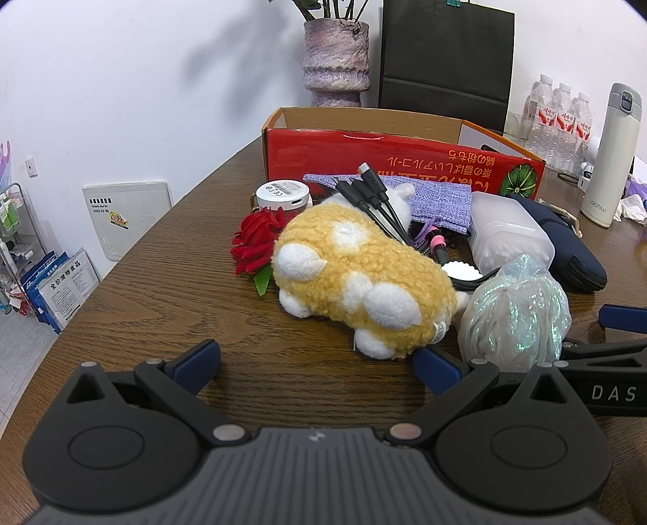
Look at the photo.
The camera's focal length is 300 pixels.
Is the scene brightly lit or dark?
The scene is brightly lit, and the objects on the table are easy to see.

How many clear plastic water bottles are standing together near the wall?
Three

How far into the scene is the plush toy located at 360,279, counting from the camera? Answer in millimeters. Roughly is fine. Reply in plain English.
It's about 131 mm away.

Judging from the image, how far is the spot at 471,351 from the spot at 273,11? Answer in millimeters. Roughly is fine. Reply in plain English.
724 mm

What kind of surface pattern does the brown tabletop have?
Wood grain

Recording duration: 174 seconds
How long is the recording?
174 seconds

Depth to the spot at 273,11, please. Answer in millimeters. Roughly is fine. Reply in plain English.
Approximately 478 mm.

